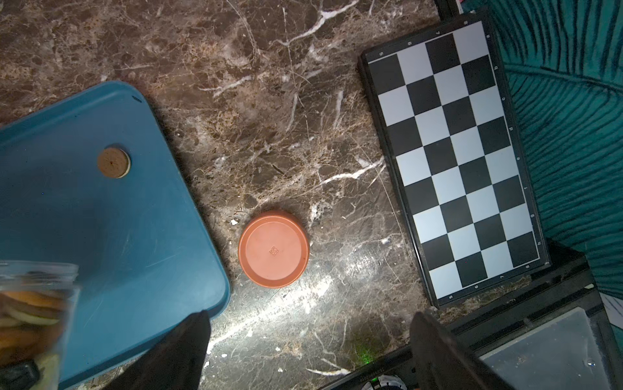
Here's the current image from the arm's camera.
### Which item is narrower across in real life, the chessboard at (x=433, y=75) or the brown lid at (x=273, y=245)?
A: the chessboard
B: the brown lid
B

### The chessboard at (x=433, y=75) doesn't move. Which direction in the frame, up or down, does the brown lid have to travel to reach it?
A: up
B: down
A

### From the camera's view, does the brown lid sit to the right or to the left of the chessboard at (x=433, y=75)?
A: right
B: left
B

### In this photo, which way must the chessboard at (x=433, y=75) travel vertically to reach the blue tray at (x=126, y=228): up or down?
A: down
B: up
A

